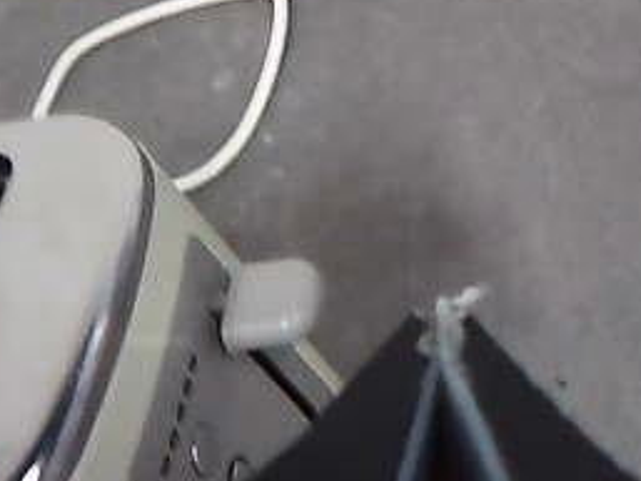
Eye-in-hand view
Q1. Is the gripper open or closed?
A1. It looks closed.

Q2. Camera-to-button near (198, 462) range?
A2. ~32.0 cm.

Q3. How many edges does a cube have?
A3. A cube has 12 edges.

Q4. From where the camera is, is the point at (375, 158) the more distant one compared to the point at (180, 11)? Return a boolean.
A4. False

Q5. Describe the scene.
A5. A cream-coloured appliance that looks like a toaster, with shiny metal trim and a pale lever on its side, sits at the left on a plain grey-brown surface. A white cord loops behind it. Dark gripper fingers with pale, frayed-looking material at their tips reach in from the bottom.

